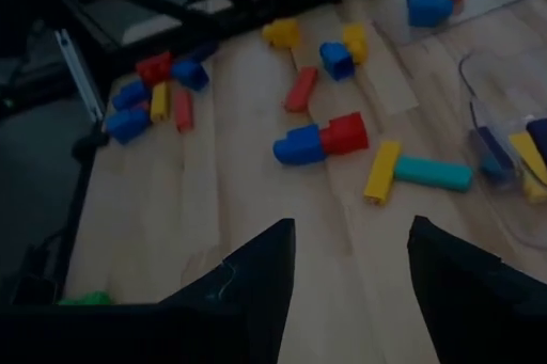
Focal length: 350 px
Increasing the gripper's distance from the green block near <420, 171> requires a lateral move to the left.
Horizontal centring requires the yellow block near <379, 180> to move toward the left.
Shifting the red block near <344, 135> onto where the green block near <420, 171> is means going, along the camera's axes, 7.7 centimeters right, 4.1 centimeters down and 3.1 centimeters back.
